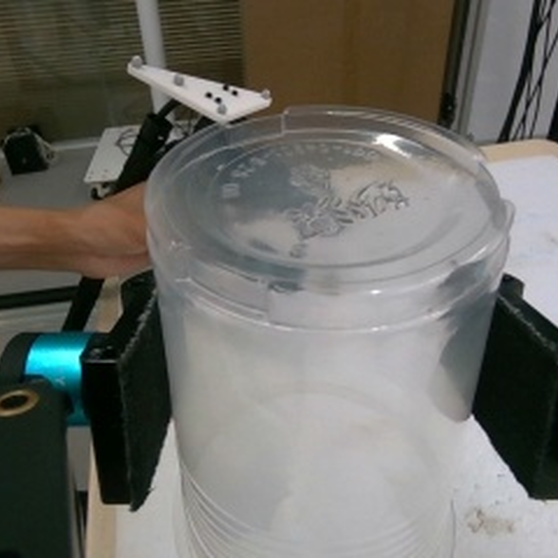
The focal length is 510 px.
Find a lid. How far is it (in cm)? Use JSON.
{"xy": [319, 201], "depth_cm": 8.0}
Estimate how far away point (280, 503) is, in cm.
8.4
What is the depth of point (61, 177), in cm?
229.2
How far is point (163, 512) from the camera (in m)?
0.255
